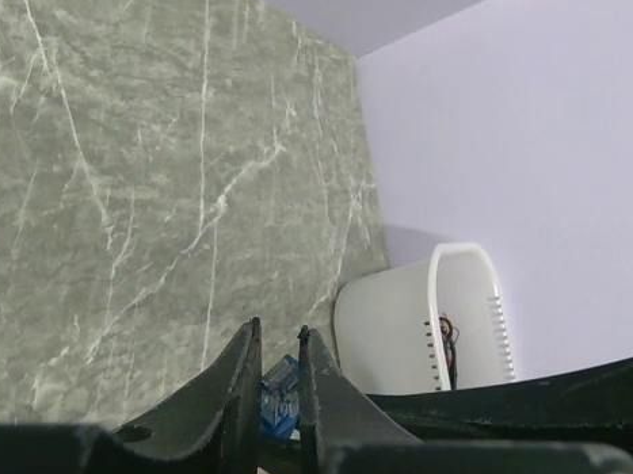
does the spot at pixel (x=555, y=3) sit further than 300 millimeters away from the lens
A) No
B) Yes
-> B)
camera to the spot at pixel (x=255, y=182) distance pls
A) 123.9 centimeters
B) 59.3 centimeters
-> B)
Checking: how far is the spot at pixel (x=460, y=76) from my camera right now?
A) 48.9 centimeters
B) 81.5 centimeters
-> B)
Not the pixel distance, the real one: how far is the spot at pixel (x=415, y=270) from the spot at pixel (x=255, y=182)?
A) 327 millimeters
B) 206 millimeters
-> B)
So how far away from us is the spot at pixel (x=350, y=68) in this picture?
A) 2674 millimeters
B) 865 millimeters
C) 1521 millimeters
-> B)
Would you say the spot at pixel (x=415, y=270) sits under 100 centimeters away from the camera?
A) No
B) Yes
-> B)
